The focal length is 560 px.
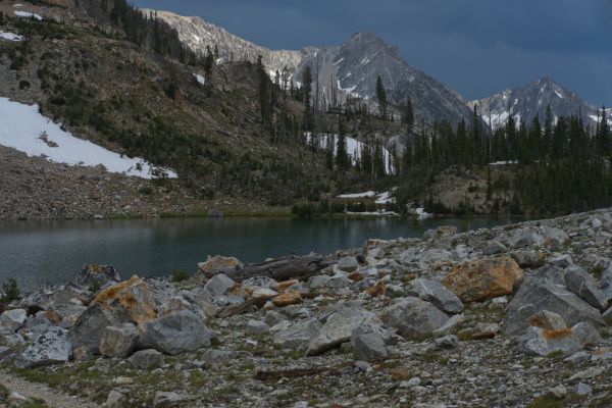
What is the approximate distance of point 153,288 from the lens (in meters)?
27.4

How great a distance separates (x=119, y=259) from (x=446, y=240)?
103 ft

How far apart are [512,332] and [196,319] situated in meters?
9.07

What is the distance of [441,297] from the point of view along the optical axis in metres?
16.4

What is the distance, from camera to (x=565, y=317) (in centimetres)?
1259

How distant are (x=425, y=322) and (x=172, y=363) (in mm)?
6915

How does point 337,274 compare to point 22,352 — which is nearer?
point 22,352

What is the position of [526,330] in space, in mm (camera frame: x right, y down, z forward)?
(4725, 2717, 12023)

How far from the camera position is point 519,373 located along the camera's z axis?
33.0 feet

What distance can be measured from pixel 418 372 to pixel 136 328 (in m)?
9.62

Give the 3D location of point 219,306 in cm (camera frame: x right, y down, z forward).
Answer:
(-365, 434, 2377)

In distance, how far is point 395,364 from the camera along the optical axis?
12.2 m

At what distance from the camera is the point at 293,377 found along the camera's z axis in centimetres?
1264

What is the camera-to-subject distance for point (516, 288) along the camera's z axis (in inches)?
650

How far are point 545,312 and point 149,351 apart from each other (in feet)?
34.2

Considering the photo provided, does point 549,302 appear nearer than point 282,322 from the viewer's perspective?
Yes

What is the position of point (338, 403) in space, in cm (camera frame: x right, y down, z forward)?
(60, 371, 1045)

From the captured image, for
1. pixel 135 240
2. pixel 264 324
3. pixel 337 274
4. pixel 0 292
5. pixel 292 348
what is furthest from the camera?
pixel 135 240

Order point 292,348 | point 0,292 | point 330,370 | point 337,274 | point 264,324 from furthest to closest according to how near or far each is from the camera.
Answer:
point 0,292 > point 337,274 > point 264,324 > point 292,348 > point 330,370

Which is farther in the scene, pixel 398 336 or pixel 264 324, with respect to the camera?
pixel 264 324

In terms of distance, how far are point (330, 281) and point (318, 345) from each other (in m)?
11.1

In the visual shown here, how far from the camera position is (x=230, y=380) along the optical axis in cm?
1324

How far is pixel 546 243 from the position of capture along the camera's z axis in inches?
990
